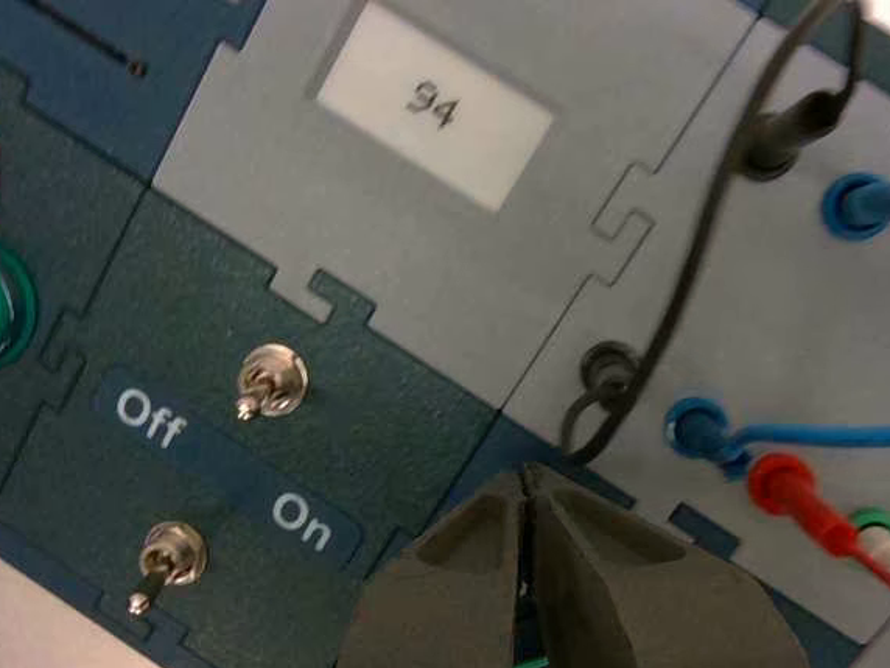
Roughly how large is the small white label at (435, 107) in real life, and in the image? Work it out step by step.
Physical size ≈ 4.8 cm
Edge pixels: (343, 50), (526, 164)
Apparent size = √((526 − 343)² + (164 − 50)²) = 216 px
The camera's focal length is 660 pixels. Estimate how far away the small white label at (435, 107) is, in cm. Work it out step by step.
Distance = focal length × physical size ÷ apparent size = 660 × 4.8 ÷ 216 = 14.7 cm
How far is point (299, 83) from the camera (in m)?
0.148
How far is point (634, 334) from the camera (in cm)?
14.5
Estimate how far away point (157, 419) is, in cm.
16.3
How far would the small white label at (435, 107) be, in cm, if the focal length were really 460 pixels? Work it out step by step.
Distance = focal length × physical size ÷ apparent size = 460 × 4.8 ÷ 216 = 10.2 cm
